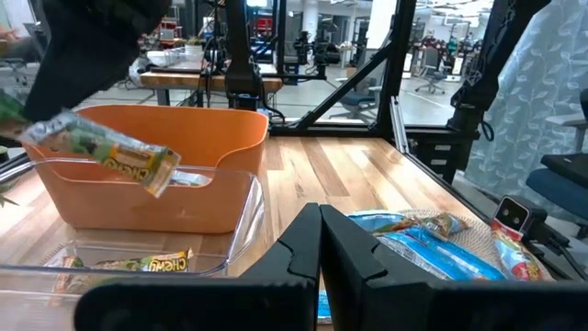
(1) Give the horizontal offset in the image from the fingertips to the orange bin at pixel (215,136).
(a) 15.0 centimeters right
(b) 15.0 centimeters left
Solution: (b) 15.0 centimeters left
(2) In the direction the gripper is pointing, how far off is the orange bin?
(a) 113.6 centimeters
(b) 39.9 centimeters
(c) 56.6 centimeters
(d) 80.2 centimeters
Solution: (b) 39.9 centimeters
